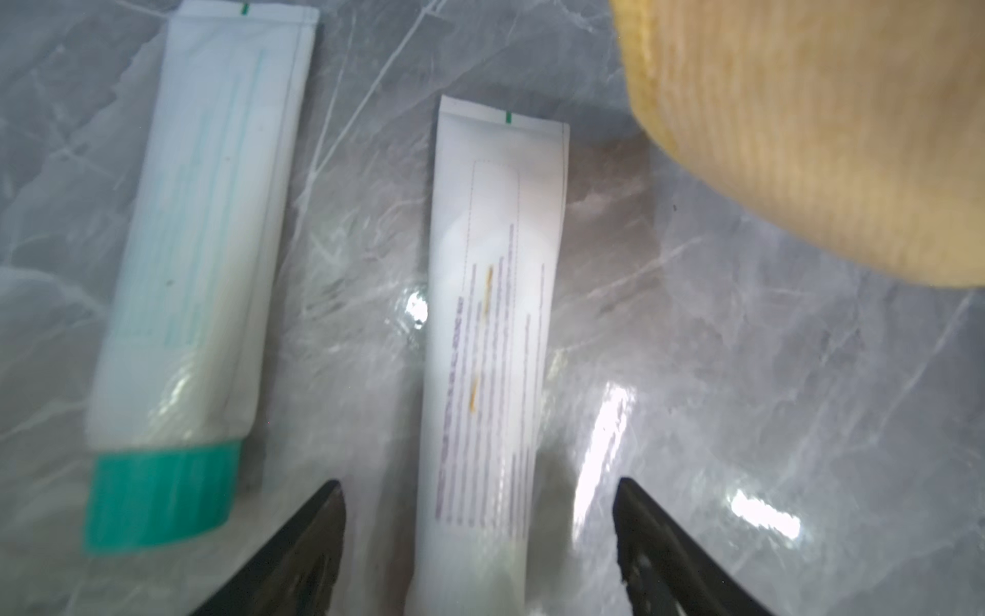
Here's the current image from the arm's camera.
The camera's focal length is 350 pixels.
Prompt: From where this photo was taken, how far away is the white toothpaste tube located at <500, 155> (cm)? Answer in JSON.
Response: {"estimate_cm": 11.9}

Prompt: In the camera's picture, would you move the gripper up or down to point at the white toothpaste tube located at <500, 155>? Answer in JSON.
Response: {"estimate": "up"}

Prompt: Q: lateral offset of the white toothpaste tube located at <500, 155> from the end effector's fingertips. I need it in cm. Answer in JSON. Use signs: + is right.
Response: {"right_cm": 0.6}

